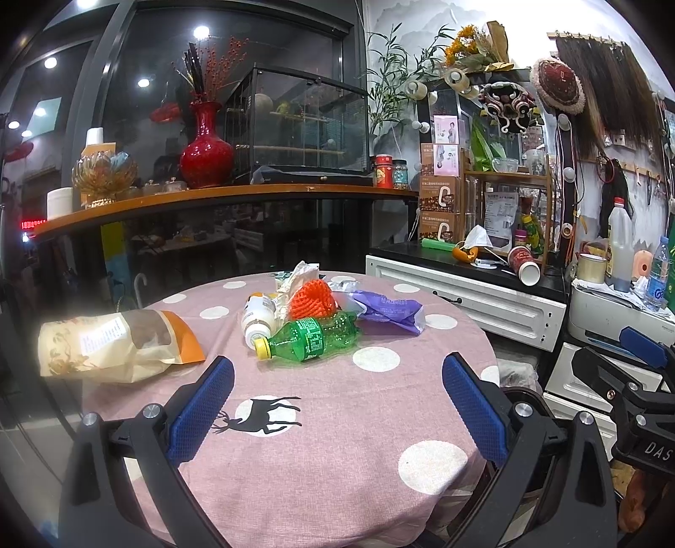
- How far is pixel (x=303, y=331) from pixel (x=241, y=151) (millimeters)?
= 845
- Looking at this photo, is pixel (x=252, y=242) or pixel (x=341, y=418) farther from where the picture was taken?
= pixel (x=252, y=242)
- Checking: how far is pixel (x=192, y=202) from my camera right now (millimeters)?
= 618
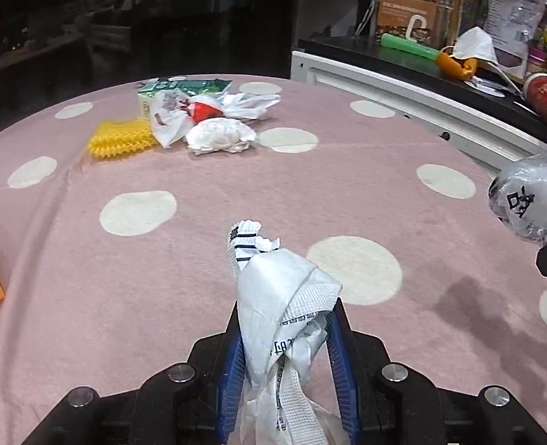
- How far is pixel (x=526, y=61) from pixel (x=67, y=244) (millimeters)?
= 911
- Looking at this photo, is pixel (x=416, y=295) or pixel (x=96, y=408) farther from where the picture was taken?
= pixel (x=416, y=295)
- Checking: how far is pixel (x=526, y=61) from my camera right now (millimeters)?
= 566
